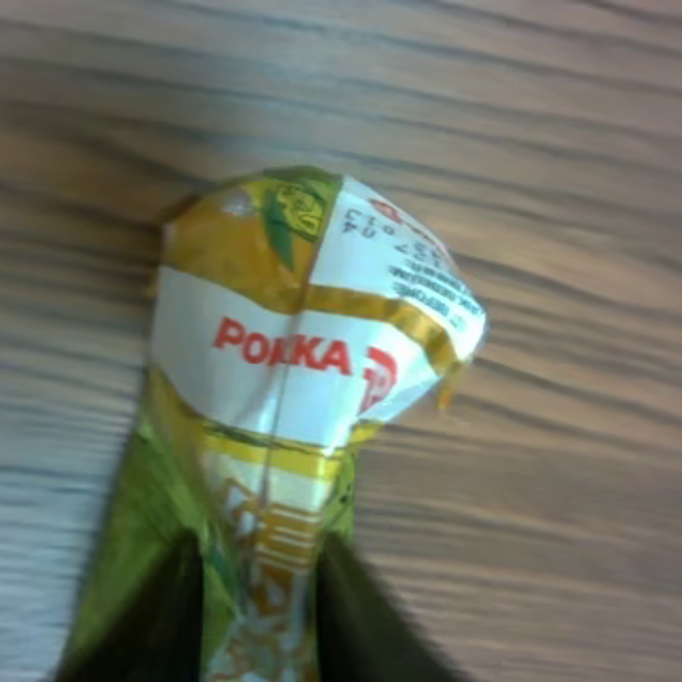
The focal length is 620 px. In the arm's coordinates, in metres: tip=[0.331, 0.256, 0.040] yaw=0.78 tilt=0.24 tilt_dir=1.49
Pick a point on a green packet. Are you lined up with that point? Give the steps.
Green packet: at (321, 319)
Where the gripper would land: (256, 564)
Error right in the image ≈ 0.008 m
Error up in the image ≈ 0.040 m
Image right, in the arm's axes = (cos(yaw), sin(yaw)) = (cos(0.78), sin(0.78)) = (0.711, 0.703)
Image up, in the arm's axes = (-sin(yaw), cos(yaw)) = (-0.703, 0.711)
Move = error right × image right + error up × image up = 0.008 × (0.711, 0.703) + 0.040 × (-0.703, 0.711) = (-0.022, 0.034) m
New position = tip + move = (0.331, 0.256) + (-0.022, 0.034) = (0.309, 0.290) m
Length of the move = √((-0.022)² + 0.034²) = 0.040 m
Lined up (within 0.02 m)? 0.040 ≥ 0.02, so no
